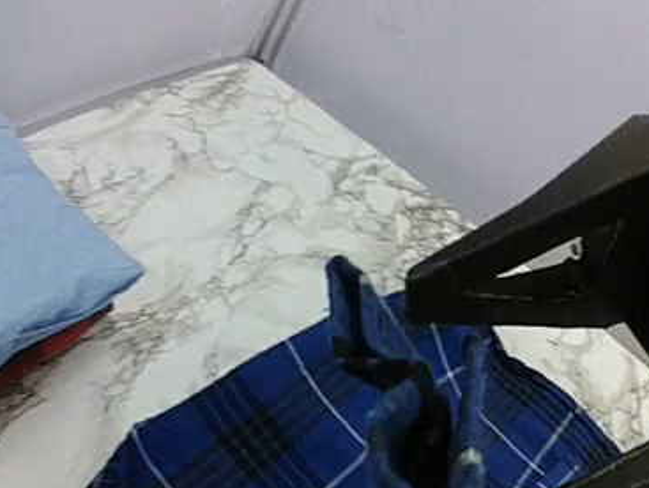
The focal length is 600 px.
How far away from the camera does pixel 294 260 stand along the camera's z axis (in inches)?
20.61

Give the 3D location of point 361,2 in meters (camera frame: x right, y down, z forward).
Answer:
(0.038, -0.303, 0.711)

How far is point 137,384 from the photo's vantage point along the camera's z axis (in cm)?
38.2

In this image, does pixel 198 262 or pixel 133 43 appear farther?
pixel 133 43

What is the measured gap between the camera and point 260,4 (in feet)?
2.37

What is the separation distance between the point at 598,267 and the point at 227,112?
550mm

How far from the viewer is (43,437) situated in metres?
0.33

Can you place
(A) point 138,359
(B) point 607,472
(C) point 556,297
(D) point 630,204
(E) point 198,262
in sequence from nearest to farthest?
(B) point 607,472 → (D) point 630,204 → (C) point 556,297 → (A) point 138,359 → (E) point 198,262

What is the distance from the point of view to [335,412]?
15.79 inches

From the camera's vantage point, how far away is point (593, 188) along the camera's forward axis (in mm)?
129

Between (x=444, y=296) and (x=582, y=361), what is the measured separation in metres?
0.52

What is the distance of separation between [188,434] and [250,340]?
0.353 feet

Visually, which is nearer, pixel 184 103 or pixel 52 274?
pixel 52 274

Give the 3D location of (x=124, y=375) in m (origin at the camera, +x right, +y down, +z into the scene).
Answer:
(-0.137, 0.084, 0.383)

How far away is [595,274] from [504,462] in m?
0.34

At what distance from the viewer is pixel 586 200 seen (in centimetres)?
12.8

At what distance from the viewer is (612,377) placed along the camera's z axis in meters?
0.58

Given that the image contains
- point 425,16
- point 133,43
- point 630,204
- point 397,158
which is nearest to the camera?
point 630,204

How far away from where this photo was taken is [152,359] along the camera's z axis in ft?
1.31

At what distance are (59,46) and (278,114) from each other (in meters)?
0.27

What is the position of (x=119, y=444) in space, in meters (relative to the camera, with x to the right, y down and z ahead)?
(-0.122, 0.111, 0.321)

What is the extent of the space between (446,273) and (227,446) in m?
0.27

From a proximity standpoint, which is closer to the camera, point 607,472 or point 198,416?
point 607,472
